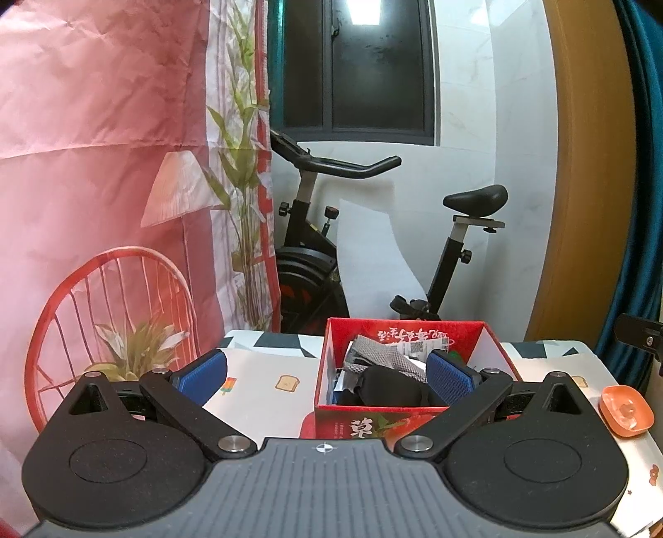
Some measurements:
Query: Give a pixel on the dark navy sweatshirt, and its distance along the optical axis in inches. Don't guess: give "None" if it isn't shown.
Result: None
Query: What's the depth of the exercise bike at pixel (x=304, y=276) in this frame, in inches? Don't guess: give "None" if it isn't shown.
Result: 46.1 inches
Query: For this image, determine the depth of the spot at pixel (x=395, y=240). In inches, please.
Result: 50.5 inches
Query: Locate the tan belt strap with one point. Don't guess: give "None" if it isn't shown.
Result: None
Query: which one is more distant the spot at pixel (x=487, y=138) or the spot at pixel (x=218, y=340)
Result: the spot at pixel (x=487, y=138)
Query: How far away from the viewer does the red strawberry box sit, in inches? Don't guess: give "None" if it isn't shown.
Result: 14.0 inches
